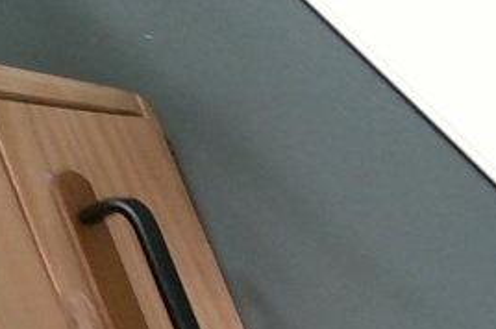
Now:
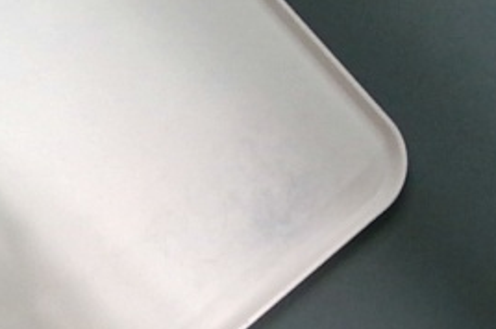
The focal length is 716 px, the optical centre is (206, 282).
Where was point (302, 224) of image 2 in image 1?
out of view
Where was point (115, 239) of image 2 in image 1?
out of view
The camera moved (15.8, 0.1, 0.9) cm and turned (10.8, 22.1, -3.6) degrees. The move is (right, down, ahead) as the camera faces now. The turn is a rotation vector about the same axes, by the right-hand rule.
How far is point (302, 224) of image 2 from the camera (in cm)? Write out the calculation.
In image 1: out of view, so can't triangulate
Depth by eye: about 39.5 cm
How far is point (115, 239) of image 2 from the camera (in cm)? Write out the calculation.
In image 1: out of view, so can't triangulate
Depth by eye: about 39.9 cm
